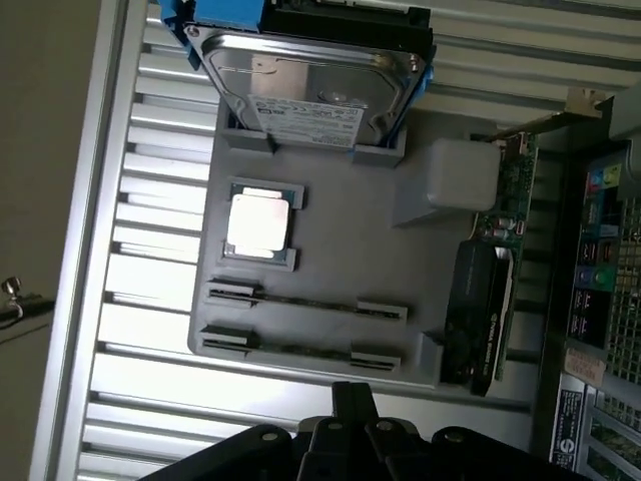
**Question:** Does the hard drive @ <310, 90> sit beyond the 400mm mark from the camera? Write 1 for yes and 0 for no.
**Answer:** 0

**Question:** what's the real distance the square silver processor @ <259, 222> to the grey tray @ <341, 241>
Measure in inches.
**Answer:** 2.5in.

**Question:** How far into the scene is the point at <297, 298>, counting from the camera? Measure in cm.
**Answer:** 30.1cm.

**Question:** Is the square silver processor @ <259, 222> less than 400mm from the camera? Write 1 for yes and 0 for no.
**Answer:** 1

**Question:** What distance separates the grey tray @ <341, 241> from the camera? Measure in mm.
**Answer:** 301mm.

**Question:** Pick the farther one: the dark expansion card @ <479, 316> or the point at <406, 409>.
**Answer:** The point at <406, 409>.

